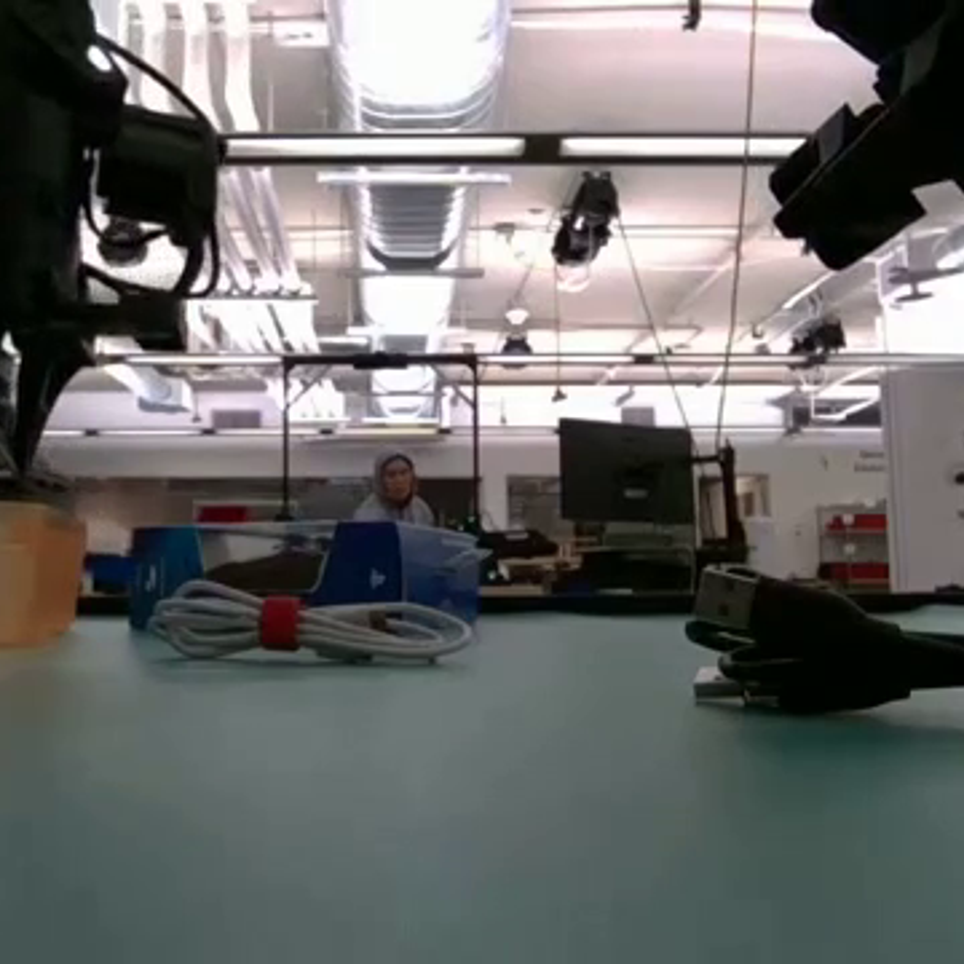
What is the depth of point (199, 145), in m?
0.524
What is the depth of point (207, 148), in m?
0.525
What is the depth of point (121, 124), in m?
0.506
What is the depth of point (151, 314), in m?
0.475
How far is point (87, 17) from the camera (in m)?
0.490
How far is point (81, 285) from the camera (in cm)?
52.3
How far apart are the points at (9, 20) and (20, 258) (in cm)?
13.3
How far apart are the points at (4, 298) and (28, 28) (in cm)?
14.7
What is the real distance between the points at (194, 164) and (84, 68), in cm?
7.5
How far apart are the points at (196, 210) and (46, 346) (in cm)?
12.8
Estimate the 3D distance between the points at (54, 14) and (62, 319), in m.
0.167
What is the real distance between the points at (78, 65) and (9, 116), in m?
0.048
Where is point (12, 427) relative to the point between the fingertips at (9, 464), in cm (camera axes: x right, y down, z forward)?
0.6, -2.0, -1.0
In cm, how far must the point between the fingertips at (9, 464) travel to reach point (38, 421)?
2.9
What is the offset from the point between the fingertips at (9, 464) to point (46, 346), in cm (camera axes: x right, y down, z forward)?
2.8, -6.3, -1.8
